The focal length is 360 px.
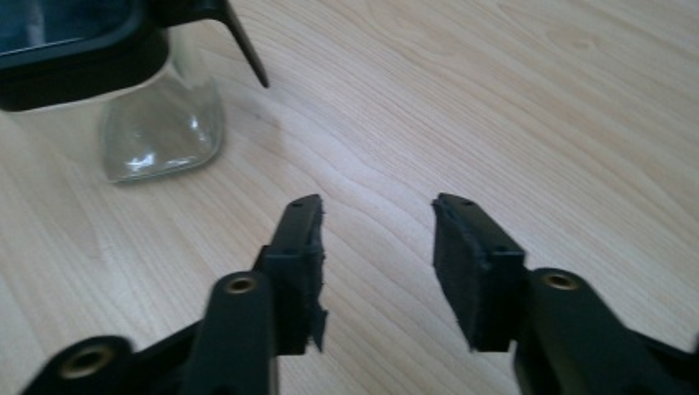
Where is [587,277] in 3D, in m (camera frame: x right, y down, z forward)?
(0.115, 0.039, 0.171)

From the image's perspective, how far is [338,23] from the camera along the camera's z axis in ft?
0.820

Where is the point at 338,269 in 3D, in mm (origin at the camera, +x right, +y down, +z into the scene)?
(-5, 35, 175)

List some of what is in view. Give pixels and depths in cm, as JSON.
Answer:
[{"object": "jar", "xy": [124, 81], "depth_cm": 13.0}]

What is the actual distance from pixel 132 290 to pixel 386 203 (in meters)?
0.133

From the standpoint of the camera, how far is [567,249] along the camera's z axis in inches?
6.97

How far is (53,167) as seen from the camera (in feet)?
0.675

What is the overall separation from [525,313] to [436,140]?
0.148 meters

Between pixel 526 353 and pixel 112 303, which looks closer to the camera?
pixel 526 353

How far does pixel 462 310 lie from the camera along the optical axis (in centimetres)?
8.2

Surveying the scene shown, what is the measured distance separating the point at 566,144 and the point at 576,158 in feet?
0.034

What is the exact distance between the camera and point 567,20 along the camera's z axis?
0.806 feet

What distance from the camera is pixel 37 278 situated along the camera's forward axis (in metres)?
0.177

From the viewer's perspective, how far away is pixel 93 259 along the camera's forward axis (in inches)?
7.12

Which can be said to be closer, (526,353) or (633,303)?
(526,353)

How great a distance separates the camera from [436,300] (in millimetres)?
168

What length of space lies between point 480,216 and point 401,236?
0.097 metres

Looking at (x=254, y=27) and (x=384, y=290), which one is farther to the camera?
(x=254, y=27)
